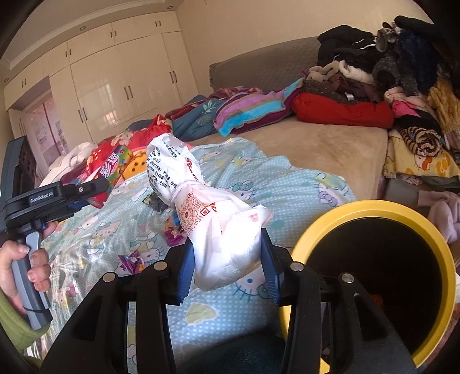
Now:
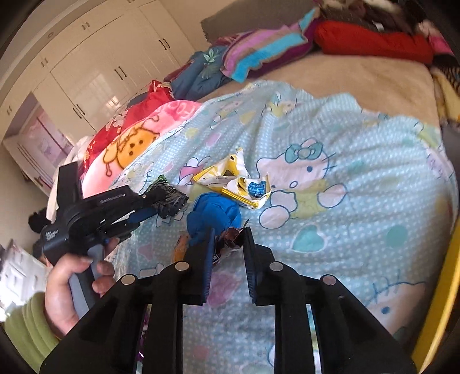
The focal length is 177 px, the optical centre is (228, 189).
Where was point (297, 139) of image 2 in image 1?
[241, 180]
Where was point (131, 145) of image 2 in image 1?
[135, 164]
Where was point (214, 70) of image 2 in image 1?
[208, 120]
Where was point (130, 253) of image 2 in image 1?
[129, 229]
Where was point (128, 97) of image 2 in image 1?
[128, 117]
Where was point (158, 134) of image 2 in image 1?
hidden
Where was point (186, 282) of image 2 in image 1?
on the gripper
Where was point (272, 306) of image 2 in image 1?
hidden
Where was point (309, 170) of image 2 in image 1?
[242, 195]
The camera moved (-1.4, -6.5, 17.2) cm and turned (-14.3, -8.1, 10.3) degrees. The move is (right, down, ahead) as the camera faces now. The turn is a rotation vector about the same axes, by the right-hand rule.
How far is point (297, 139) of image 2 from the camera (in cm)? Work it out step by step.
Match in image 1: (241, 180)
Lens distortion: too large to triangulate
Estimated depth ≈ 20.4 cm
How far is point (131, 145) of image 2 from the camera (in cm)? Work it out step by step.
Match in image 1: (135, 164)
Lens distortion: too large to triangulate
Estimated depth ≈ 45.3 cm
